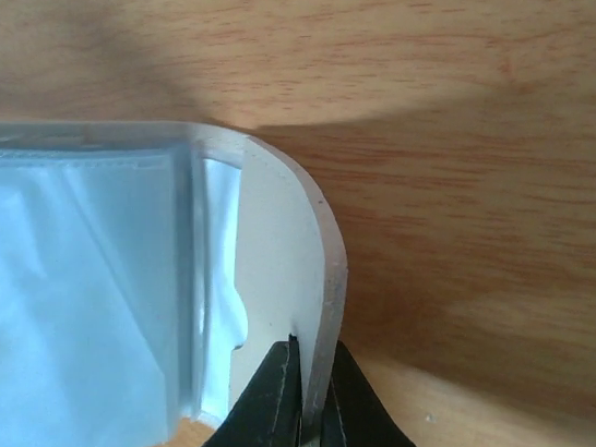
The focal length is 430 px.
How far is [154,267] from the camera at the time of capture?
0.119 meters

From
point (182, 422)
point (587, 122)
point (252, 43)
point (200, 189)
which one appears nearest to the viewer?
point (587, 122)

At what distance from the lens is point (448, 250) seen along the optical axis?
86mm

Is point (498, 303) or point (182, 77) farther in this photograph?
point (182, 77)

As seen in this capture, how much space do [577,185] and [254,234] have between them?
0.069 meters

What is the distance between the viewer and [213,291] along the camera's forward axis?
0.405 feet

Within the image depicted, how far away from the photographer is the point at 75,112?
0.136m

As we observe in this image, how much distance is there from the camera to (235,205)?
0.110 metres

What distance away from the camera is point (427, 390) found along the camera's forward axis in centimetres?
9.9

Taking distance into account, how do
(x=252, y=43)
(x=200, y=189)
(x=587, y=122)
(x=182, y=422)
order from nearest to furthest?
(x=587, y=122), (x=252, y=43), (x=200, y=189), (x=182, y=422)

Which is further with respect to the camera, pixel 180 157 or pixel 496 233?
pixel 180 157

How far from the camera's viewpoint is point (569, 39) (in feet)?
0.212

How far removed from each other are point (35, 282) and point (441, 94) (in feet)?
0.365

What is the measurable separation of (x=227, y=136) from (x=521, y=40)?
0.066 m

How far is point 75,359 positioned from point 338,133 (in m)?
0.100

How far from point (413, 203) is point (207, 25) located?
0.063m

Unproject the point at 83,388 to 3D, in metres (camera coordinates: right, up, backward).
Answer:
(-0.064, -0.049, -0.129)

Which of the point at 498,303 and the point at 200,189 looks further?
the point at 200,189

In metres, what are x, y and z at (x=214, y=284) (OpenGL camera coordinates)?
(-0.024, -0.017, -0.122)

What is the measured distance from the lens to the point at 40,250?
0.113 m

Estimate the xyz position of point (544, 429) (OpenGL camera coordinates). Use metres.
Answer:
(0.050, -0.042, -0.087)

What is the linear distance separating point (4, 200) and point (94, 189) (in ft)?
0.072

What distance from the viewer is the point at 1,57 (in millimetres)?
149
